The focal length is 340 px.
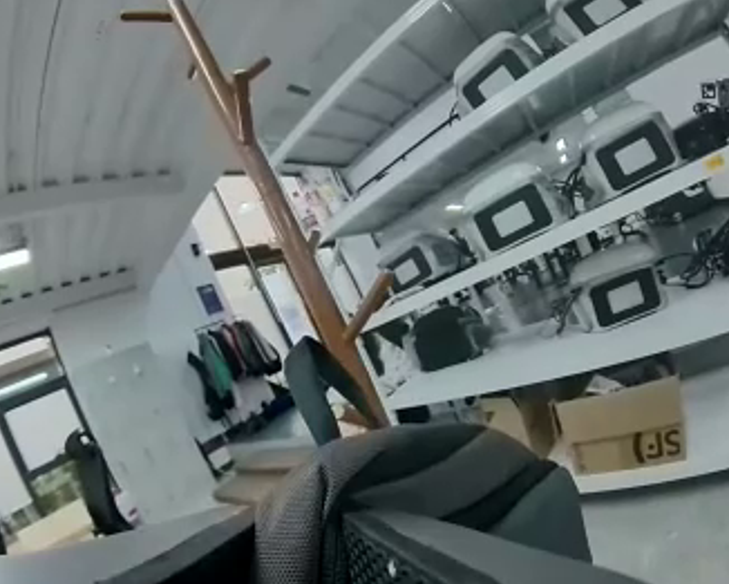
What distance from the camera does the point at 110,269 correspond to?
3.356m

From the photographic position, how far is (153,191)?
2.391m

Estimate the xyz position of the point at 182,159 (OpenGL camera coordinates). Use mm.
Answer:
(-1454, 1142, -2491)

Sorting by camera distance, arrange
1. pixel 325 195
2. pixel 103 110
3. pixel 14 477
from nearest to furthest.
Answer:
pixel 325 195, pixel 103 110, pixel 14 477

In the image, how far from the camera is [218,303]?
14.860ft

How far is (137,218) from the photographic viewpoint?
2.849m

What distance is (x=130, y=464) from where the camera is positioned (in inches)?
102.86

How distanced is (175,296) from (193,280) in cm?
38.9

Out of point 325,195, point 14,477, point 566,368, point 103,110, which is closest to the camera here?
point 566,368

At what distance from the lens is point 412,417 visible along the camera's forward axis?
1628mm

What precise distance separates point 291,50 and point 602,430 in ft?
8.116

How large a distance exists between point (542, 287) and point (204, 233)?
16.921 feet

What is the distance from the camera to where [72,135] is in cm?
157.1

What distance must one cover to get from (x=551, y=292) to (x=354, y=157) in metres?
1.213

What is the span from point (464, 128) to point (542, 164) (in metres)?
0.611

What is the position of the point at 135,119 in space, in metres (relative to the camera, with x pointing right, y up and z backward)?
(-1.437, 1.197, -1.822)

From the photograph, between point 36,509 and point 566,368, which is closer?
point 566,368

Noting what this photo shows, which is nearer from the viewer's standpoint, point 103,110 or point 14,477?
point 103,110

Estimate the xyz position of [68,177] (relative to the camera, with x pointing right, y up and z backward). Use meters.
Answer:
(-2.041, 0.903, -1.821)

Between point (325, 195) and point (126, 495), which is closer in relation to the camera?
point (325, 195)

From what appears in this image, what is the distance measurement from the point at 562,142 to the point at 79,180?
9.630 ft

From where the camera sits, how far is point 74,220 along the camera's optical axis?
7.405 feet

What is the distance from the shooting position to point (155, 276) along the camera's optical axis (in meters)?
3.587
